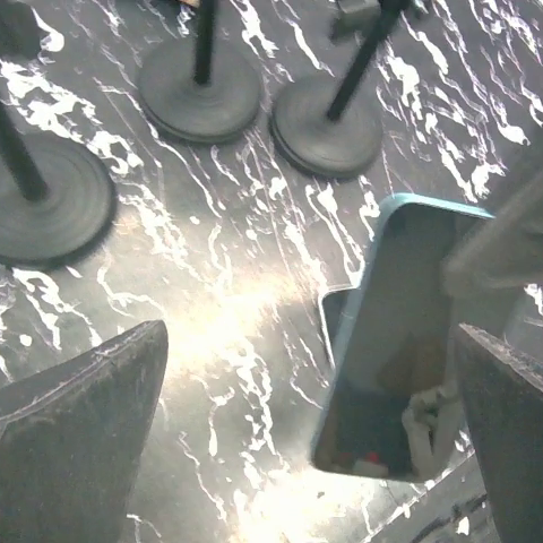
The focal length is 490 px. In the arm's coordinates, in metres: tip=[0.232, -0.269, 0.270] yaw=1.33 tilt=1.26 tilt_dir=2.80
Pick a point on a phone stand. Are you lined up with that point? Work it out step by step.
Phone stand: pixel (199, 84)
Spot straight below the gripper: (216, 411)
Gap right in the picture ≈ -0.039 m
Gap up in the picture ≈ 0.277 m
Picture right, in the arm's axes = (cos(yaw), sin(yaw)) = (cos(1.33), sin(1.33)) = (0.238, 0.971)
Picture up, in the arm's axes = (-sin(yaw), cos(yaw)) = (-0.971, 0.238)
Move = gap right × picture right + gap up × picture up = -0.039 × (0.238, 0.971) + 0.277 × (-0.971, 0.238) = (-0.278, 0.028) m
New position = tip + move = (0.232, -0.269) + (-0.278, 0.028) = (-0.046, -0.241) m
Distance to move = √((-0.278)² + 0.028²) = 0.279 m
Lined up (within 0.02 m)? 0.279 ≥ 0.02, so no
